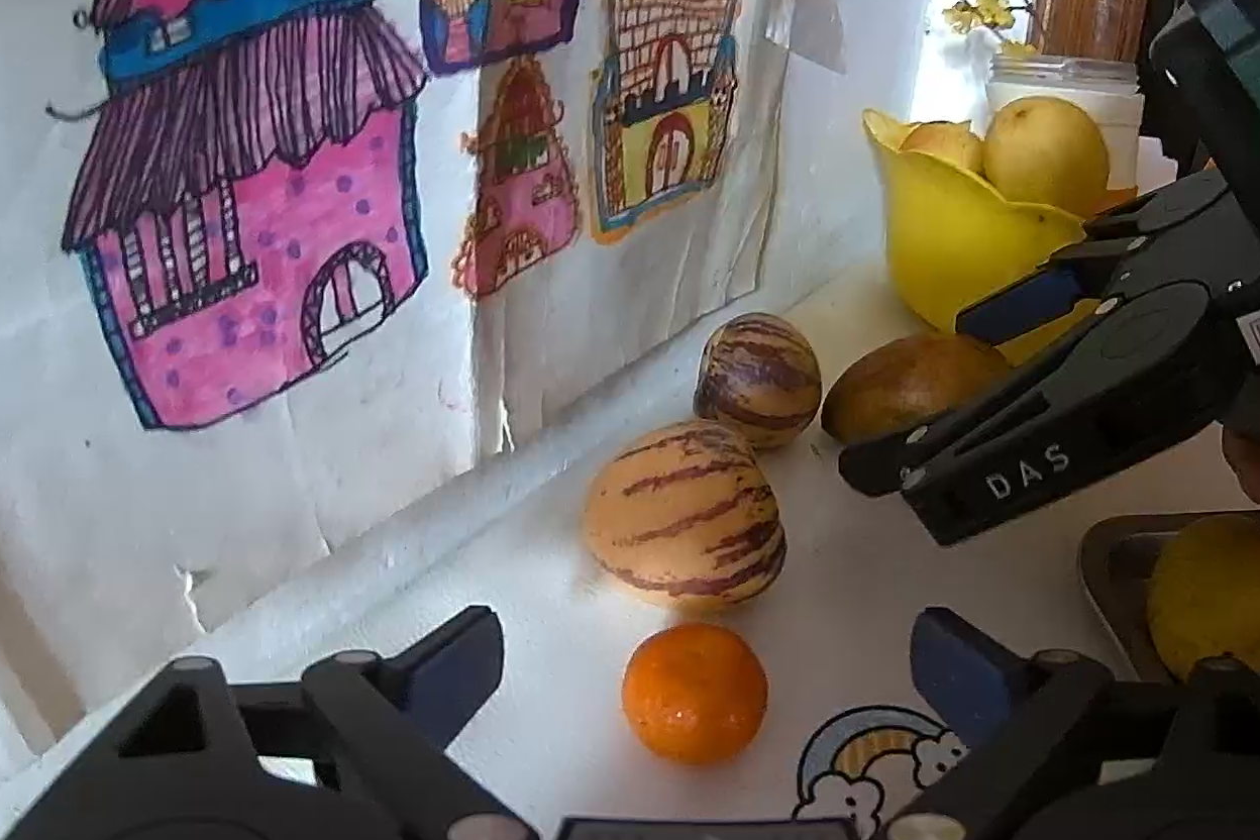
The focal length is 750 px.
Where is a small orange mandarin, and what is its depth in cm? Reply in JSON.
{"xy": [696, 693], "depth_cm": 15.8}
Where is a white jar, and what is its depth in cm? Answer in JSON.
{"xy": [1069, 85], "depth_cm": 29.0}
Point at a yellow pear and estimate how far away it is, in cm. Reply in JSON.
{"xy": [1046, 155], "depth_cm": 26.6}
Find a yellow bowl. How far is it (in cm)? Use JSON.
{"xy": [963, 241], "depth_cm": 32.3}
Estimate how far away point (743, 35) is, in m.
0.242
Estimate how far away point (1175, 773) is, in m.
0.061
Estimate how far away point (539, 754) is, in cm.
16.1
